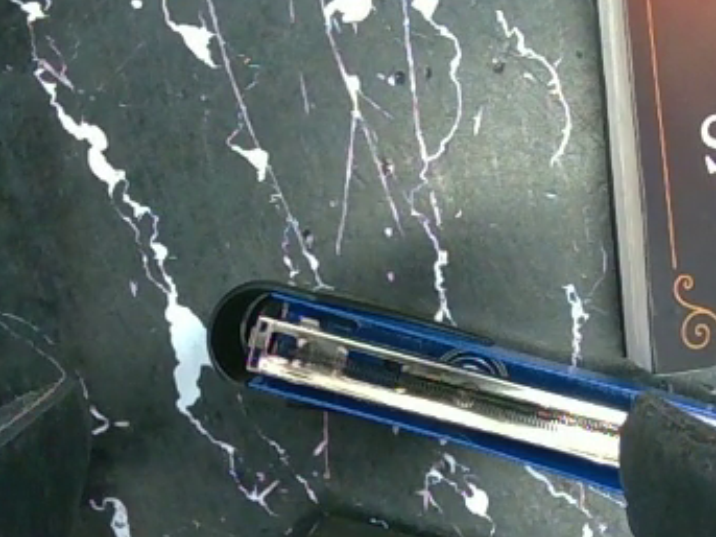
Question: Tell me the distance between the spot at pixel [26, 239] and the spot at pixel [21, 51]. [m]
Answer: 0.049 m

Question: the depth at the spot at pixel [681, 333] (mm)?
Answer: The camera is 201 mm from the spot at pixel [681, 333].

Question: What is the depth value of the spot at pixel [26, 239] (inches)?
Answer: It's 9.5 in away.

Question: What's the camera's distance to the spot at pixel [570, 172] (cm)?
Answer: Around 22.5 cm.

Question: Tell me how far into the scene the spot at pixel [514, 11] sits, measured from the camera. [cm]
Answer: Somewhere near 22.4 cm.

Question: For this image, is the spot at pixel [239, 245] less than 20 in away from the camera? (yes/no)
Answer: yes

